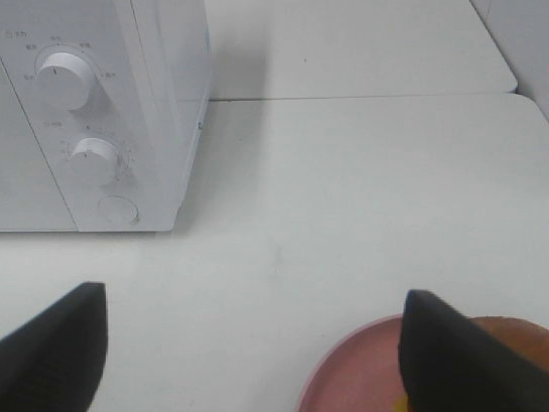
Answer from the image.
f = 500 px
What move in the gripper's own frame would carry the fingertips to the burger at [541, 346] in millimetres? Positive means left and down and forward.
-155, +105, +122
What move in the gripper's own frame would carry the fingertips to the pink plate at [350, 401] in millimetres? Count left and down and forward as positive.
-66, +189, +172
